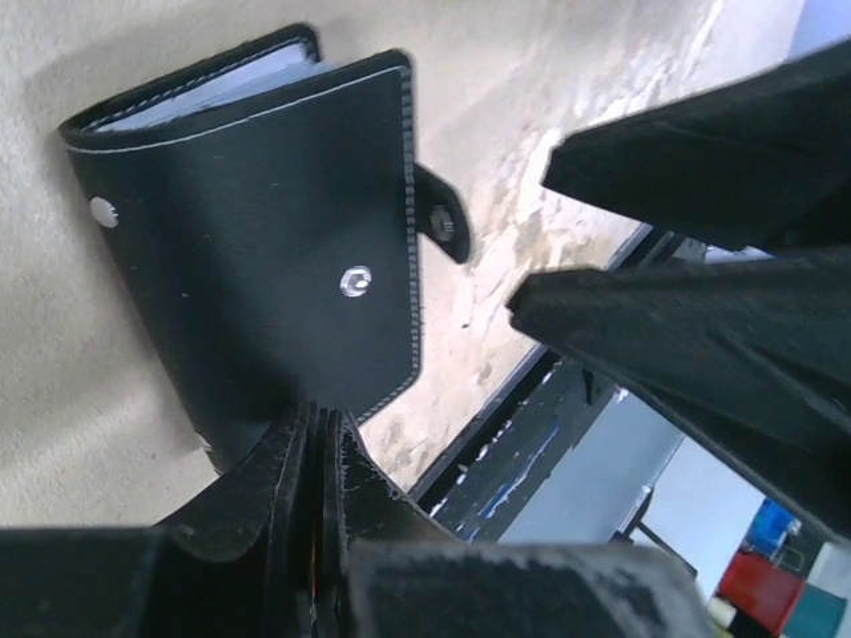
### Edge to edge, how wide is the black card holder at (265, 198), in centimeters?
The real width of the black card holder at (265, 198) is roughly 8.0 cm.

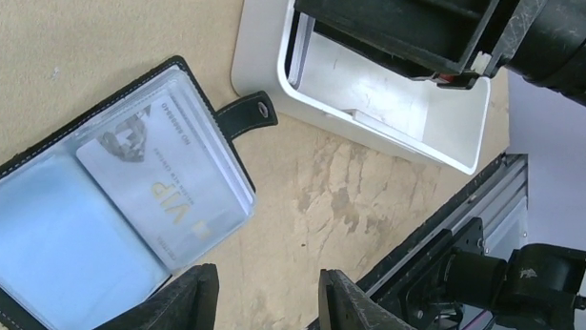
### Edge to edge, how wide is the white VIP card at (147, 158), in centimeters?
The real width of the white VIP card at (147, 158) is roughly 6.1 cm.

